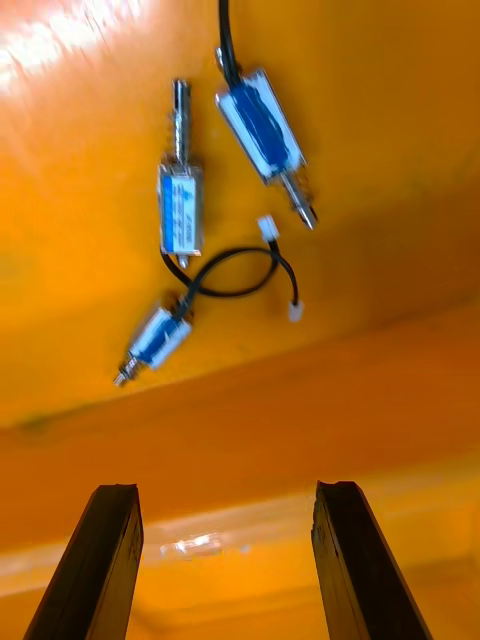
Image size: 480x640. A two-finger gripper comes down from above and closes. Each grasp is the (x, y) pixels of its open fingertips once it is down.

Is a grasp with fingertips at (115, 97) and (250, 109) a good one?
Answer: No

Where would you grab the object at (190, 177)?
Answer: [[127, 185], [237, 200]]

